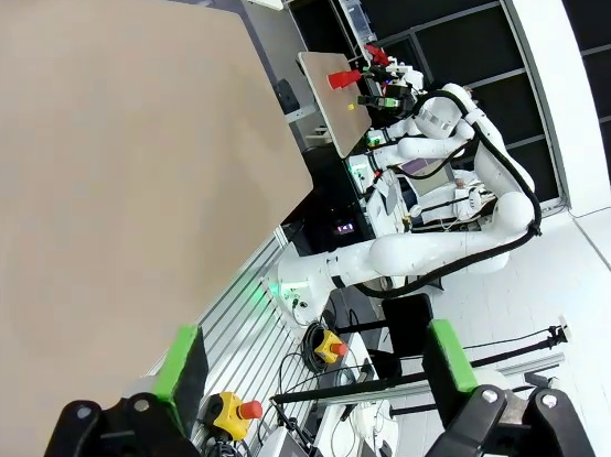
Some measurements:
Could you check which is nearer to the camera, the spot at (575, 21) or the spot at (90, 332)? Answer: spot at (90, 332)
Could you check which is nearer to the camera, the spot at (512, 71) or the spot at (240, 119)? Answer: spot at (240, 119)
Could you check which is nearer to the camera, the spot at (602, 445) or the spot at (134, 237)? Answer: spot at (134, 237)
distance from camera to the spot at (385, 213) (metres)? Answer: 2.43
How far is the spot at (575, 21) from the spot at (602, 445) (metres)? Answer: 3.86
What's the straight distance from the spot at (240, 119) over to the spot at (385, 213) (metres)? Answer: 1.65
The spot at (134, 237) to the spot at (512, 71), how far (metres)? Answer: 4.35
